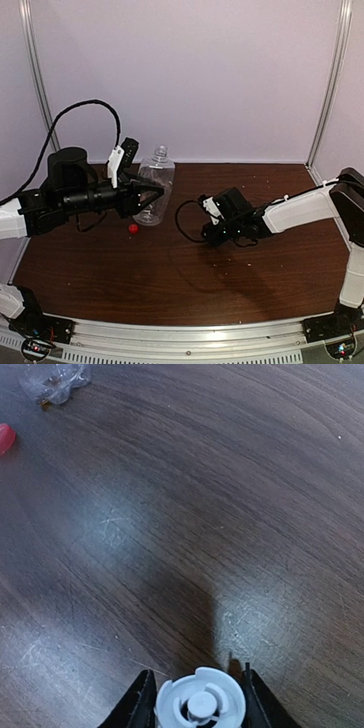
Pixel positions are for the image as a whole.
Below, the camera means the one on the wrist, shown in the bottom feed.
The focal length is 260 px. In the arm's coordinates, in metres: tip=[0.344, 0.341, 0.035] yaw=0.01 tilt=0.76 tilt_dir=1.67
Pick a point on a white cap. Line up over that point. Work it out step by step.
White cap: pixel (201, 703)
Going straight down, the gripper lands at: (197, 683)
Error right in the picture ~ 0.003 m
Error up in the picture ~ -0.006 m
Picture right, in the arm's axes = (cos(yaw), sin(yaw)) = (cos(0.01), sin(0.01)) = (1.000, 0.010)
Picture up, in the arm's axes = (-sin(yaw), cos(yaw)) = (-0.010, 1.000)
Move = error right * picture right + error up * picture up = 0.003 * (1.000, 0.010) + (-0.006) * (-0.010, 1.000) = (0.003, -0.006) m
Target = tip + move = (0.344, 0.341) + (0.003, -0.006) = (0.347, 0.335) m
Distance to move = sqrt(0.003**2 + (-0.006)**2) = 0.007 m
Lined up already (within 0.02 m)? 0.007 < 0.02, so yes
